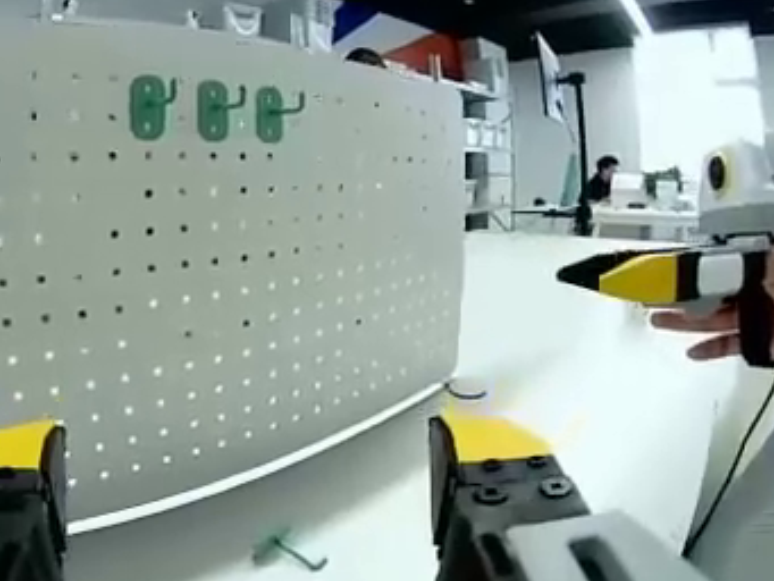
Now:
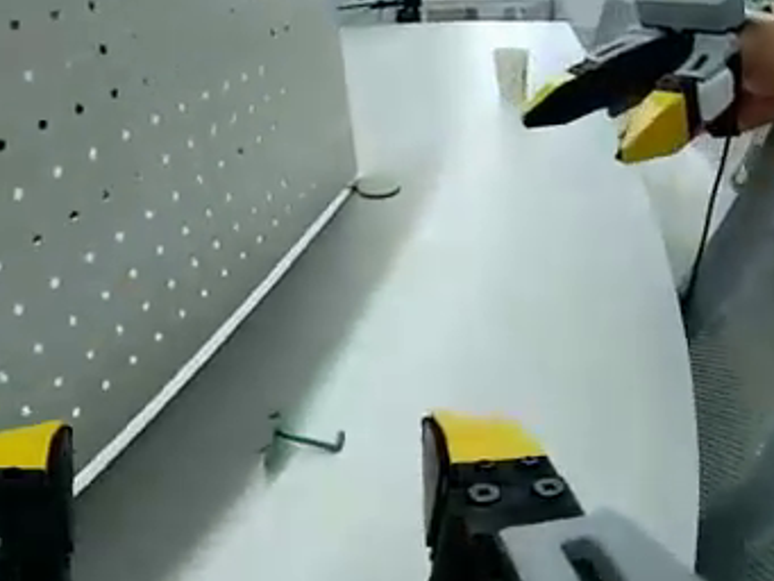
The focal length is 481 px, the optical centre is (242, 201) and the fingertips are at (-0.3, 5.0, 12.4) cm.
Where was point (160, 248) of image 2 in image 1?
[247, 380]
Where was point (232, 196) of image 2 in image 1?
[325, 359]
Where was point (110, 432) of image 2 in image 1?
[151, 496]
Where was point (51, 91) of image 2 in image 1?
[198, 243]
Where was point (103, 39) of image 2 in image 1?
[248, 216]
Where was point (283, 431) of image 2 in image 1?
[281, 542]
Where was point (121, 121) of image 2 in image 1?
[244, 280]
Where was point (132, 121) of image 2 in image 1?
[253, 282]
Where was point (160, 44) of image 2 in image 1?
[294, 227]
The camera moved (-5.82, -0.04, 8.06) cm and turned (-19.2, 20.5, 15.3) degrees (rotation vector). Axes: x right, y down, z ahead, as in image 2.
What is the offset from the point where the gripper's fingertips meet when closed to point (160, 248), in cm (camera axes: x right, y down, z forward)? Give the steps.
Same point in image 1: (247, 380)
Lens distortion: too large to triangulate
Estimated depth ≈ 30.2 cm
Right of the camera ≈ -5.3 cm
Down from the camera ≈ 3.0 cm
Offset = (right, down, depth) − fingertips = (-5.3, 3.0, 30.2) − (-0.3, 5.0, 12.4) = (-5.0, -2.0, 17.8) cm
Is that point where the fingertips would close? no
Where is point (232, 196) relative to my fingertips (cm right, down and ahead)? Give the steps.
Same point in image 1: (325, 359)
Lens distortion: too large to triangulate
Estimated depth ≈ 36.0 cm
Right of the camera = (x − centre x) × depth ÷ focal length = (232 − 242) × 36.0 ÷ 481 = -0.7 cm
Down from the camera = (y − centre y) × depth ÷ focal length = (196 − 201) × 36.0 ÷ 481 = -0.4 cm
Offset = (right, down, depth) − fingertips = (-0.7, -0.4, 36.0) − (-0.3, 5.0, 12.4) = (-0.4, -5.4, 23.6) cm
Is that point where the fingertips would close? no
